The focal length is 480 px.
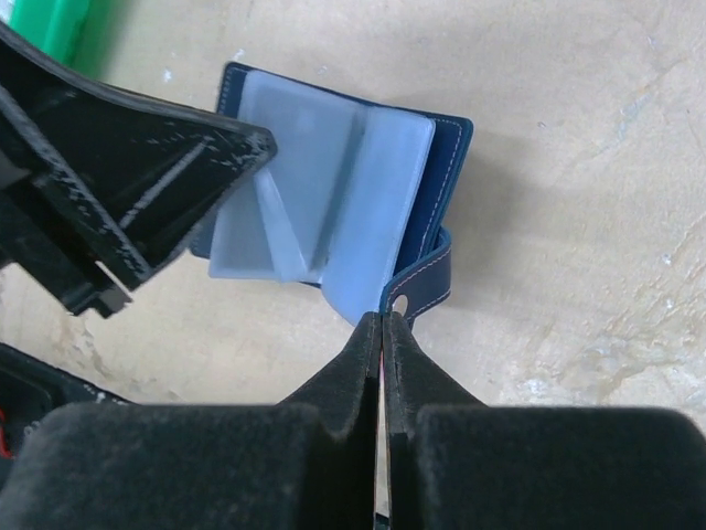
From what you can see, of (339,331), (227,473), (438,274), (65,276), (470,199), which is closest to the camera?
(227,473)

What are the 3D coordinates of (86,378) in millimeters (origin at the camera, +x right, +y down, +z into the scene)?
(-201, 86, 373)

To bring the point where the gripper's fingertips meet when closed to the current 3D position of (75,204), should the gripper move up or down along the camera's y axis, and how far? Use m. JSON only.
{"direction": "up", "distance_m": 0.035}

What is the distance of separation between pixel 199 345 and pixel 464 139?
0.22 meters

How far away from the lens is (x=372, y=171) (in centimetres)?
22.0

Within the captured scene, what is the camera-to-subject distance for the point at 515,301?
0.739 feet

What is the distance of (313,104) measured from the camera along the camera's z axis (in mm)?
218

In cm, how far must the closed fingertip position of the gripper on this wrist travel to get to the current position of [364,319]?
1.5

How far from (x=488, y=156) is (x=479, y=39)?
0.05 m

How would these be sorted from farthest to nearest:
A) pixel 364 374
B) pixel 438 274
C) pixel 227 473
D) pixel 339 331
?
pixel 339 331
pixel 438 274
pixel 364 374
pixel 227 473

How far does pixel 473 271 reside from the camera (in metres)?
0.23

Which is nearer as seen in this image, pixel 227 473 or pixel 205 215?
pixel 227 473

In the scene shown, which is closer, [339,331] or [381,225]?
[381,225]

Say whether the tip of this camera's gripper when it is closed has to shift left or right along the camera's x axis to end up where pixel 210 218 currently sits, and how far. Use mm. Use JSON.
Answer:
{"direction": "left", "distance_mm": 64}

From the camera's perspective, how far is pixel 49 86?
0.14 metres

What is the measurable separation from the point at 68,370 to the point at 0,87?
31.4 centimetres

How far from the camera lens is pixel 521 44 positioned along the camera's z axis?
0.21 m

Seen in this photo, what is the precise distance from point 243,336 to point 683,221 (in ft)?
0.79

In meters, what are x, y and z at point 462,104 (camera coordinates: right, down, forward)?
(0.052, -0.076, 0.225)

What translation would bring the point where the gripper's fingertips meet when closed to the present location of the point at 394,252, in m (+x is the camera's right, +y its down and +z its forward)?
(0.008, -0.023, 0.053)

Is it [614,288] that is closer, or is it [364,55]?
[614,288]

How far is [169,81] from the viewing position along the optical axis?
0.987 ft

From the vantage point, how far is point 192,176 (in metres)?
0.18

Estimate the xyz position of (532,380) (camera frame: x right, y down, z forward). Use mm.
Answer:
(87, 56, 226)

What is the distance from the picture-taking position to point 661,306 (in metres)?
0.20

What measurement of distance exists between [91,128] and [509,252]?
17.4 centimetres

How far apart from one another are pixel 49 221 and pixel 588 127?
0.20 m
